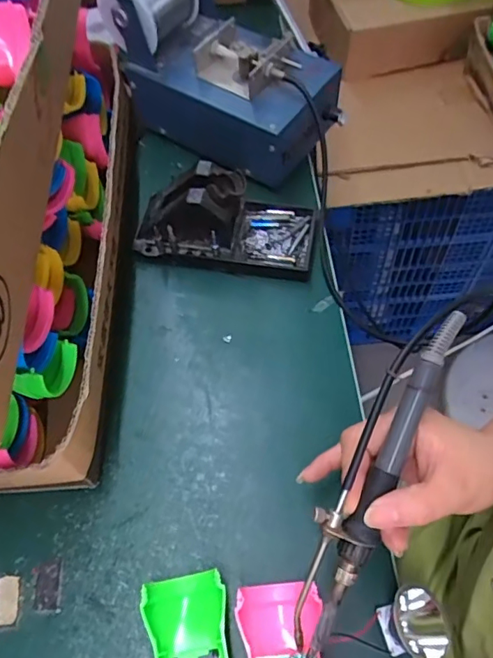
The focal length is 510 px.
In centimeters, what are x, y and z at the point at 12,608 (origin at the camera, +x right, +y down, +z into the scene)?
(-15.5, 18.5, 32.6)

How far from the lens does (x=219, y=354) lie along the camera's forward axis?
0.424m

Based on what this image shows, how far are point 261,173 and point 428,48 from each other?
0.515 metres

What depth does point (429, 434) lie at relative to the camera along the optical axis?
278 millimetres

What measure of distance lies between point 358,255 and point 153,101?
21.99 inches

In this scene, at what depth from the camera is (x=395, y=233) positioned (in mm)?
913

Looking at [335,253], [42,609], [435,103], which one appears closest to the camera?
[42,609]

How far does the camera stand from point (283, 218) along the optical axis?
1.578ft

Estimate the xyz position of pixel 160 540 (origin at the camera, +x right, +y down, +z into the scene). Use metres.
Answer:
(-0.060, 0.148, 0.349)

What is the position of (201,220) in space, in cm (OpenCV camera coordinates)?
(-3.7, -8.9, 42.8)

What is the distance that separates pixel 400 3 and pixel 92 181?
0.600 meters

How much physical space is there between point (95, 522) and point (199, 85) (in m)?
0.388

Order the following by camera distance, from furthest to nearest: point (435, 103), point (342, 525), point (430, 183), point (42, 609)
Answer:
point (435, 103) → point (430, 183) → point (42, 609) → point (342, 525)

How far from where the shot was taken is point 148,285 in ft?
1.512

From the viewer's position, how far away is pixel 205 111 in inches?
18.95

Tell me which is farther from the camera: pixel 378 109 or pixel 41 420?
pixel 378 109

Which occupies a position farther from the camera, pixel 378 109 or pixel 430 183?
pixel 378 109

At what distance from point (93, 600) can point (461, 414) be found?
99.0cm

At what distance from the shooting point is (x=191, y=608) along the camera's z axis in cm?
31.8

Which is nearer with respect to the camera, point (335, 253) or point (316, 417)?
point (316, 417)

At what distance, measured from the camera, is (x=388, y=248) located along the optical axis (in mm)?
954

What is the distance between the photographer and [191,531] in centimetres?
35.2

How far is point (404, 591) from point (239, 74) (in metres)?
0.444
